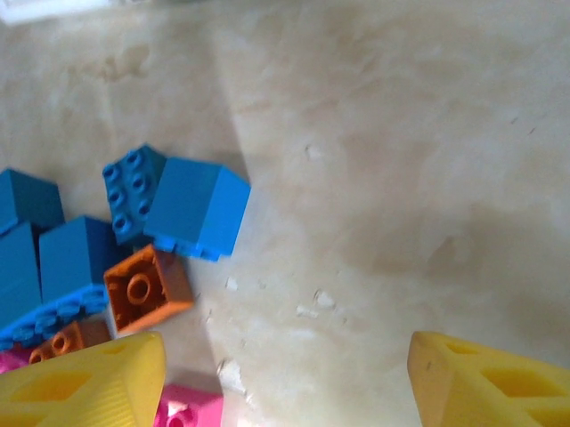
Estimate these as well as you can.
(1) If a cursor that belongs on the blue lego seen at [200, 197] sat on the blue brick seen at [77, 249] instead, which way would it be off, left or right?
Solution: Left
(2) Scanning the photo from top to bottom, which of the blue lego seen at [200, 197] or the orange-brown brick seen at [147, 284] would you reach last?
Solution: The orange-brown brick
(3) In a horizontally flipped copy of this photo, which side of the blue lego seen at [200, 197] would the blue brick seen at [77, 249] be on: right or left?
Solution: Right
